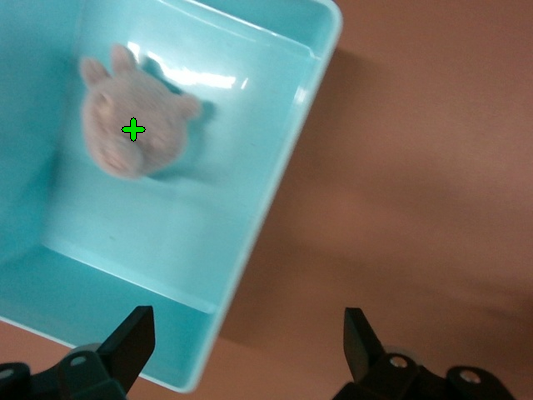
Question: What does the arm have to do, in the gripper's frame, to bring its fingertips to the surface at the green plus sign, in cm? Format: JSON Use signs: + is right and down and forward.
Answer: {"right_cm": -9.5, "down_cm": -11.2, "forward_cm": 9.5}

